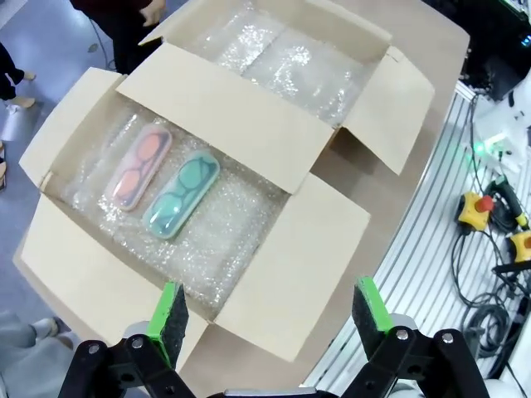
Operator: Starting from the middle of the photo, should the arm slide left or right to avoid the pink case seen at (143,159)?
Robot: right
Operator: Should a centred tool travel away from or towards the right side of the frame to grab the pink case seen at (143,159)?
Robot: away from
